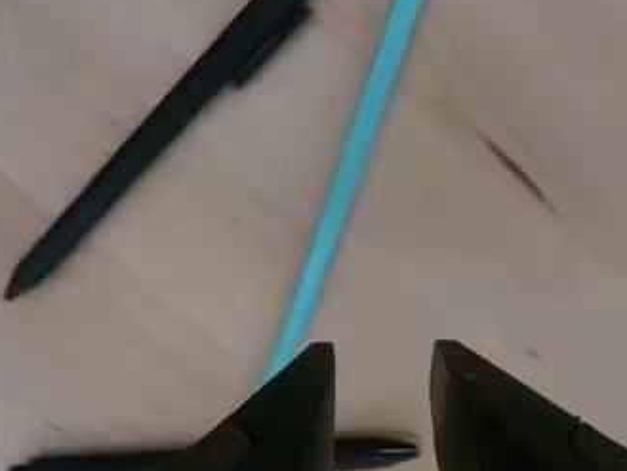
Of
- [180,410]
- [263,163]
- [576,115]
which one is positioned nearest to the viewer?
[576,115]

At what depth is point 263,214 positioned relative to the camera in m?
0.19

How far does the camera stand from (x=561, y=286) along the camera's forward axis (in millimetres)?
174

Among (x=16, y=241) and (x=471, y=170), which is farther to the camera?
(x=16, y=241)

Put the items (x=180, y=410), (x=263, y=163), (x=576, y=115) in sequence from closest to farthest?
(x=576, y=115) → (x=263, y=163) → (x=180, y=410)

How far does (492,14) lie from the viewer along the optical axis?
0.16 m

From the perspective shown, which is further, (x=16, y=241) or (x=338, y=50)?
(x=16, y=241)

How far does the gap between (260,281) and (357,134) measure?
0.06m

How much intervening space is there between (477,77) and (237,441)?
0.13m

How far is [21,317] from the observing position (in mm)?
214

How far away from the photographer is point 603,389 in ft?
0.58

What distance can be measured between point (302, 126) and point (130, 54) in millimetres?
56

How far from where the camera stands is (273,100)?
0.18 meters

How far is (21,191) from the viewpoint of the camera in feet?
0.67

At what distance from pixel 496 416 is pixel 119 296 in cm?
15.8

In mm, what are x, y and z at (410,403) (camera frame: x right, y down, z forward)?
(31, 53, 191)

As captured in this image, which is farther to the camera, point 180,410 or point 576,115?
point 180,410

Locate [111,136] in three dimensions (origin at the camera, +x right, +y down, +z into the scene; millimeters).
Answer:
(-62, -31, 194)

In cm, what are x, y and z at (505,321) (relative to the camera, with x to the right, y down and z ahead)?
(5.7, 2.5, 18.0)

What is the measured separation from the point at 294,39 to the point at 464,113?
0.05 metres

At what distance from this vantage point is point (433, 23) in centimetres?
16.8

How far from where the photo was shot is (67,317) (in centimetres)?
21.1

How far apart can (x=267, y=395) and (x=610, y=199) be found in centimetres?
12.7
